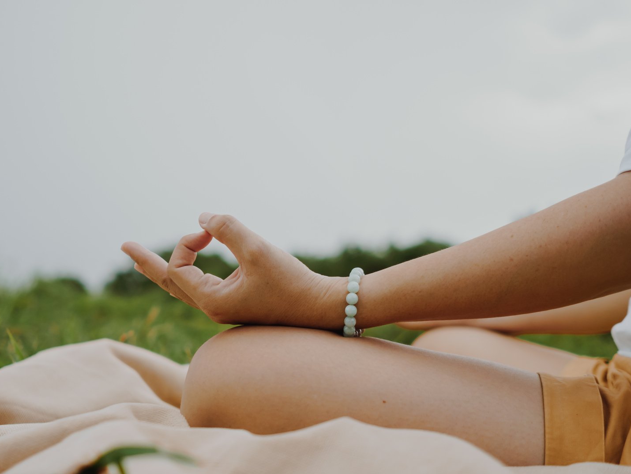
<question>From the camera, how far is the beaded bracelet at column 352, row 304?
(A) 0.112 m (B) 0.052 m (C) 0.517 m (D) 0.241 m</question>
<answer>(C) 0.517 m</answer>
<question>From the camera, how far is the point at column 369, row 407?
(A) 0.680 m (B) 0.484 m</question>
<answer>(B) 0.484 m</answer>
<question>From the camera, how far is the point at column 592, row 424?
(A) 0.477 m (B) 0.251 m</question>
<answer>(A) 0.477 m</answer>
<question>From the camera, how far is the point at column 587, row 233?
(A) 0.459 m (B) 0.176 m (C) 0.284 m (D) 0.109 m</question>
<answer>(A) 0.459 m</answer>
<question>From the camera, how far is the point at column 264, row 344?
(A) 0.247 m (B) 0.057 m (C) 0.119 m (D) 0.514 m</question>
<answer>(D) 0.514 m</answer>
